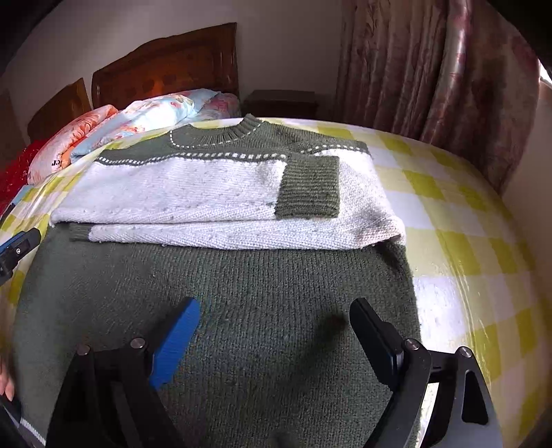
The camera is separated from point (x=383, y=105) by 0.562 m.
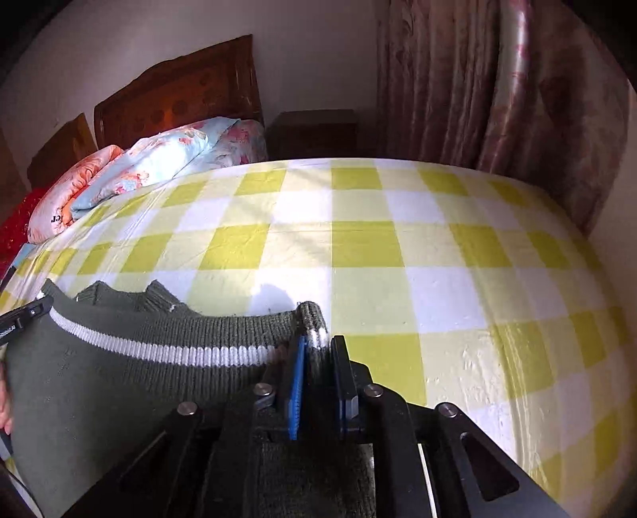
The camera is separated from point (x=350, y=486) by 0.084 m.
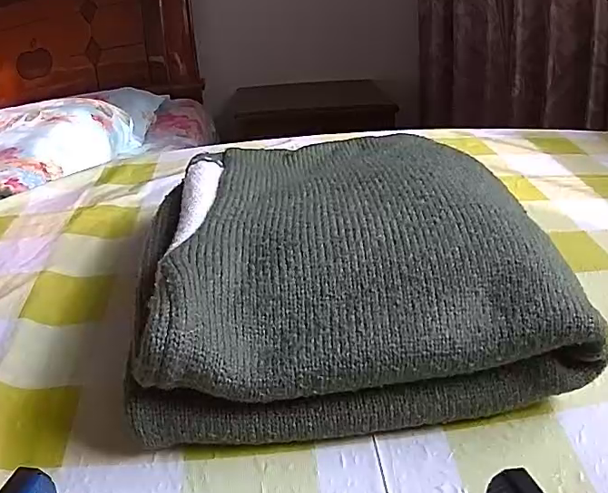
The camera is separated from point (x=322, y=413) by 0.219 m.
